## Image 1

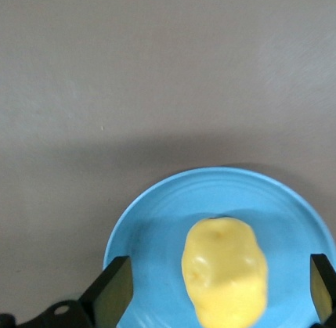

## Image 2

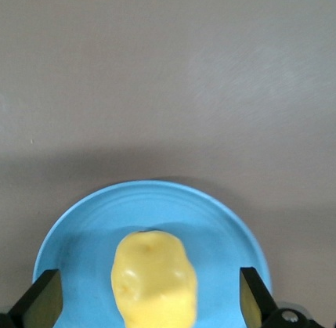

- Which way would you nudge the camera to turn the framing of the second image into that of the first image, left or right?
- left
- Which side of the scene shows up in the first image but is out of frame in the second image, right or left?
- left
